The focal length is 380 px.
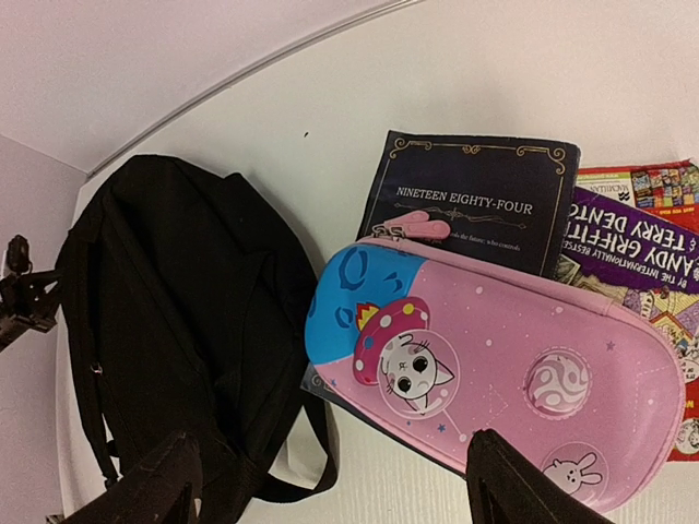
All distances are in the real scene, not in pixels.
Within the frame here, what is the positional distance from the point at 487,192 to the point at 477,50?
18.0cm

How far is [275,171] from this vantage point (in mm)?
382

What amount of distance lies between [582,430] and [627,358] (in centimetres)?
3.6

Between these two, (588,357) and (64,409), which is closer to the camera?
(588,357)

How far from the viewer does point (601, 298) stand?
0.144 metres

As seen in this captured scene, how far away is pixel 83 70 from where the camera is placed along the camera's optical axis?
0.439 meters

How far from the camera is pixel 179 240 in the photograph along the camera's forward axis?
0.372m

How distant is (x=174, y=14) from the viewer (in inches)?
15.14

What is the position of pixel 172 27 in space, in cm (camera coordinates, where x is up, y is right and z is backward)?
(31.7, -22.9, -40.5)

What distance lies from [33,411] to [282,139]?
67.7 cm

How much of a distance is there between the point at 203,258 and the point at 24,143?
62.9 cm

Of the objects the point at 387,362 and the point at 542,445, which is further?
the point at 387,362

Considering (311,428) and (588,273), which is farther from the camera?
(311,428)

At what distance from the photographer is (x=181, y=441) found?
8.2cm

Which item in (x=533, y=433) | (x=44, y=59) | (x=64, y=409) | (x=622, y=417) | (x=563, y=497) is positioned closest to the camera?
(x=563, y=497)

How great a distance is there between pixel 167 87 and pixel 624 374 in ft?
2.123

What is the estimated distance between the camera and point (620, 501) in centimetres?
10.7

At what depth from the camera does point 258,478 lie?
0.871ft

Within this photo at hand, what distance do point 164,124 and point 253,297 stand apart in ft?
1.347

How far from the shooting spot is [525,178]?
0.207 metres

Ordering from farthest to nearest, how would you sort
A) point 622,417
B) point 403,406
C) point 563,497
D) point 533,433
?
1. point 403,406
2. point 533,433
3. point 622,417
4. point 563,497

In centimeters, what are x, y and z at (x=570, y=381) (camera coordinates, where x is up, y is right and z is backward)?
(-5.1, 9.8, -13.5)

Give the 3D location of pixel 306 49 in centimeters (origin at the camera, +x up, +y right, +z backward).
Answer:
(26.5, -4.4, -41.6)
